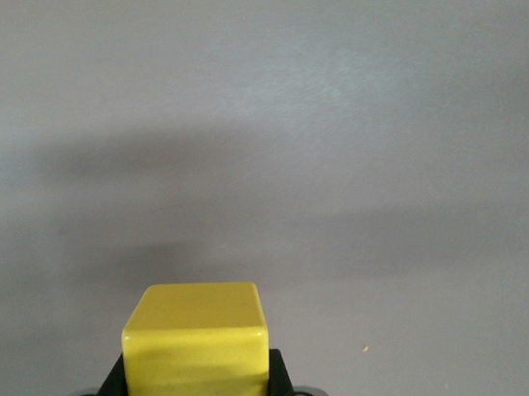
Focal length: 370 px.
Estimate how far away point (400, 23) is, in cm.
23.7
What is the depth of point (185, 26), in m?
0.237
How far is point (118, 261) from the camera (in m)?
0.279
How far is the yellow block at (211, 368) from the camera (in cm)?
12.5
